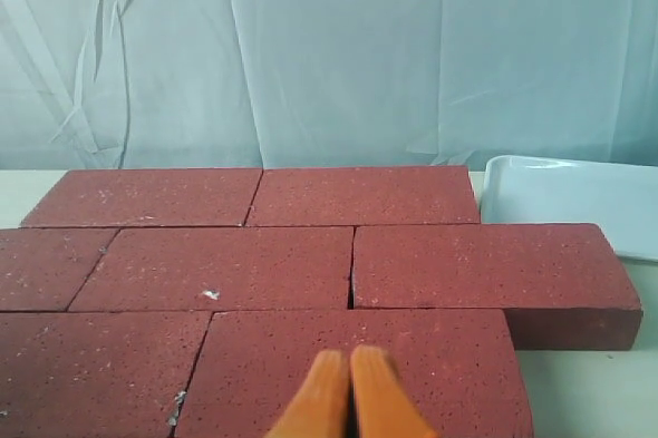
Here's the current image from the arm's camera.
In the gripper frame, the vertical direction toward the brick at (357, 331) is down.
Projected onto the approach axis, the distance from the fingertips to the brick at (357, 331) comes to 0.279 meters.
